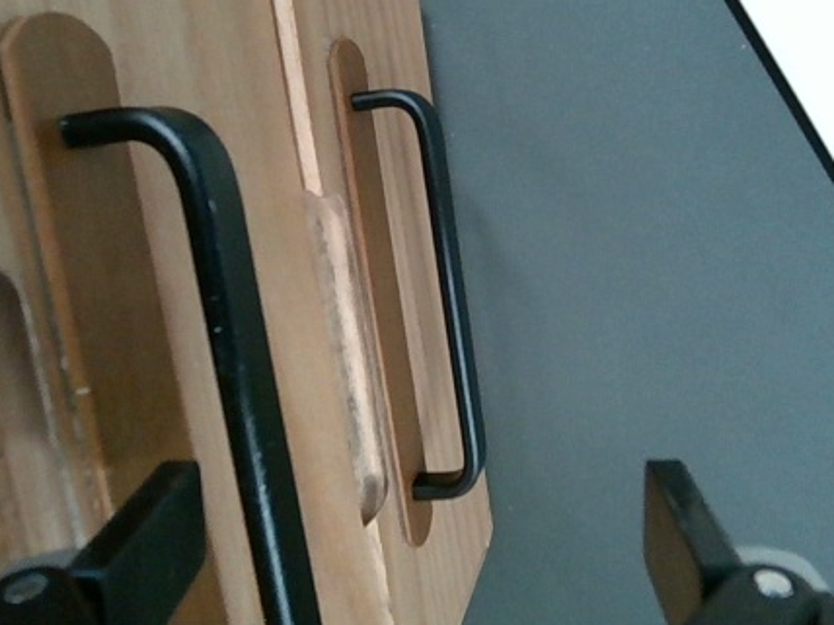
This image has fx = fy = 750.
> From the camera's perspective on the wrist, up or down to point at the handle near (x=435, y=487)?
Down.
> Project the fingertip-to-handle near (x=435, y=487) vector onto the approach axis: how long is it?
Around 14.7 cm.
